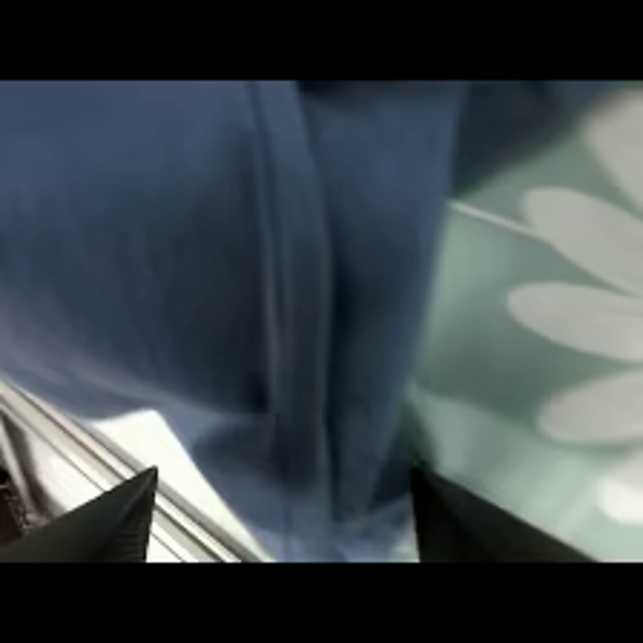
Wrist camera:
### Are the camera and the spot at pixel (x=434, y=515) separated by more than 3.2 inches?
yes

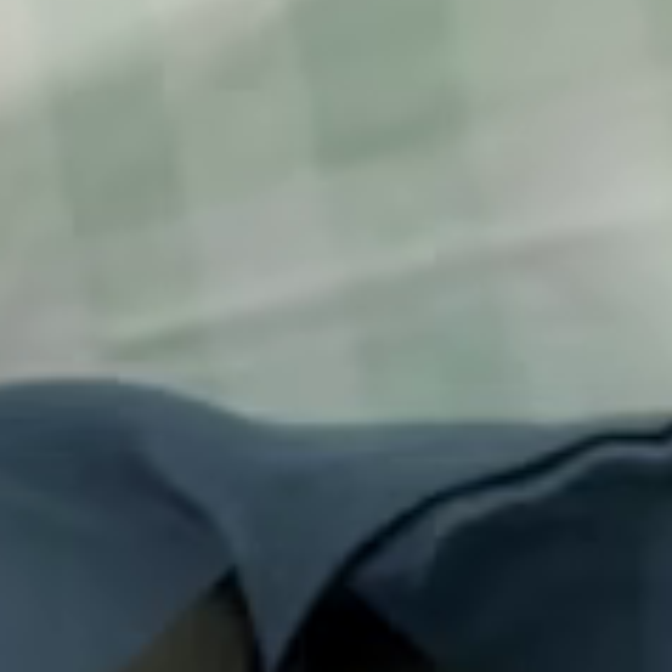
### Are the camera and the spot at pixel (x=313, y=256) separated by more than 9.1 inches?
yes

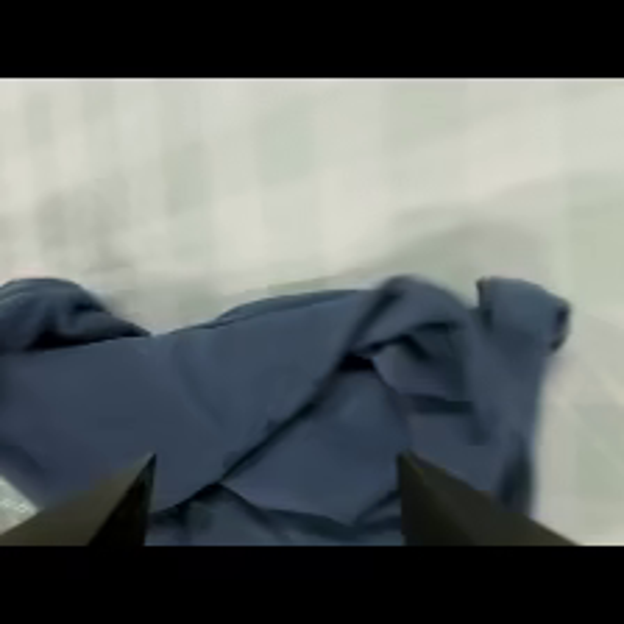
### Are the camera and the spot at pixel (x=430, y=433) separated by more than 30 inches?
no

